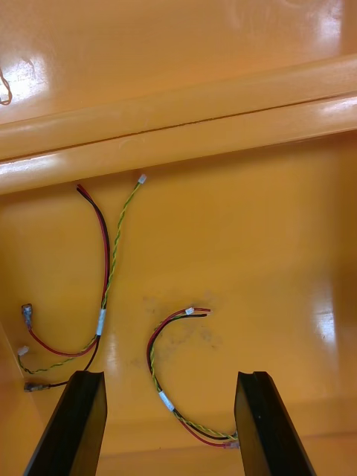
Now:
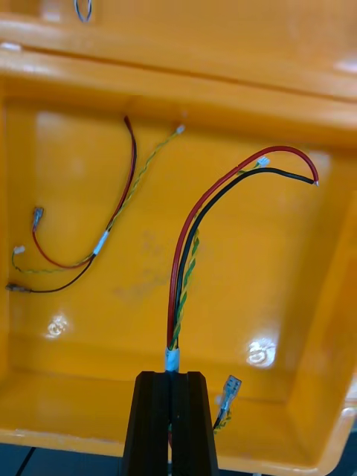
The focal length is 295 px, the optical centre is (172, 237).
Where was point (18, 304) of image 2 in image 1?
[42, 401]
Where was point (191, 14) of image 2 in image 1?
[108, 48]
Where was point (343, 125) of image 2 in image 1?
[331, 131]
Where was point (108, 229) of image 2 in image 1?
[103, 306]
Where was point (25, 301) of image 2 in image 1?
[48, 396]
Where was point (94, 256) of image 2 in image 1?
[98, 337]
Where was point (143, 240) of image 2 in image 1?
[145, 306]
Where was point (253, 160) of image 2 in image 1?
moved
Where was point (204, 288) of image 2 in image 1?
[229, 336]
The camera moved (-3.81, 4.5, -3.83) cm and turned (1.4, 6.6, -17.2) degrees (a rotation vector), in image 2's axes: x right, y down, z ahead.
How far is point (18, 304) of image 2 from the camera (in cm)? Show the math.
Same point in image 1: (42, 401)
Lens distortion: small
Without the rotation = (42, 401) rotated by (-1.4, -6.6, 17.2) degrees = (-51, 367)
Shift in x = -51 − 18 = -69 px
Pixels from centre = -51 − 172 = -223 px
Depth = (focal length × move right − pixels from centre × move ahead) / shift = (295 × (-3.81) − (-223) × (-3.83)) / (-69) = (-1123.95 − 854.09) / (-69) = -1978.04 / (-69) = 28.7 cm
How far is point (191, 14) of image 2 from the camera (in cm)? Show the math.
Same point in image 1: (108, 48)
Lens distortion: too large to triangulate
Depth by eye ≈ 21.6 cm
